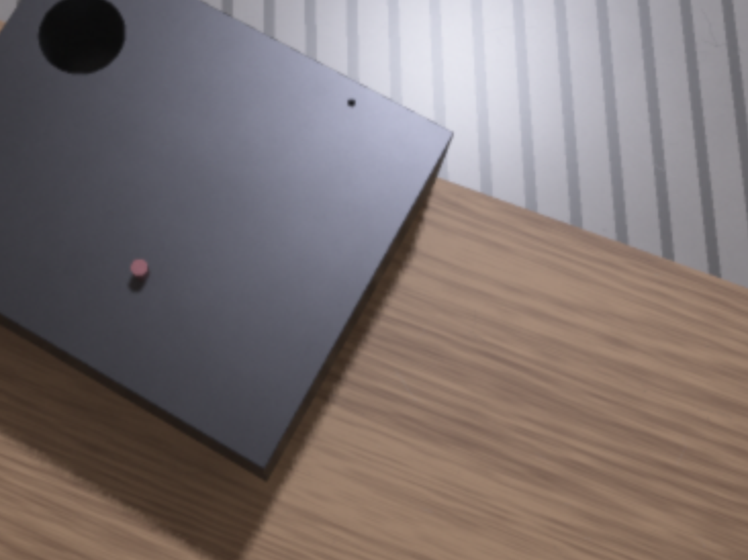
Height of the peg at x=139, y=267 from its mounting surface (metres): 0.010
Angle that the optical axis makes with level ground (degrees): 76
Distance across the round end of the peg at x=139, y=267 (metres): 0.007
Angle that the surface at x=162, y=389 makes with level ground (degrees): 0
